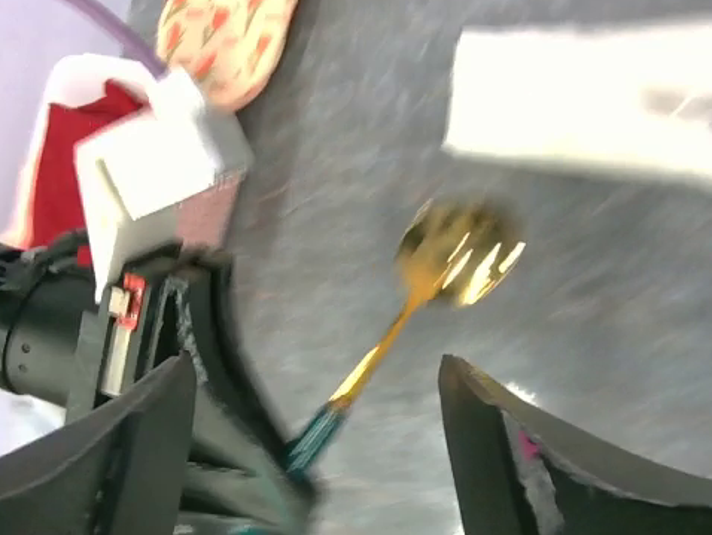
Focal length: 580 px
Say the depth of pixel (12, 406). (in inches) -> 32
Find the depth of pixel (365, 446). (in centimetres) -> 46
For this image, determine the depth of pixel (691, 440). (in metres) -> 0.34
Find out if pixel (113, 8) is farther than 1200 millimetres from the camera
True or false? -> false
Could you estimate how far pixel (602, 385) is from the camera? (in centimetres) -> 37
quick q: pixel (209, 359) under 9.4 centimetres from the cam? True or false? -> false
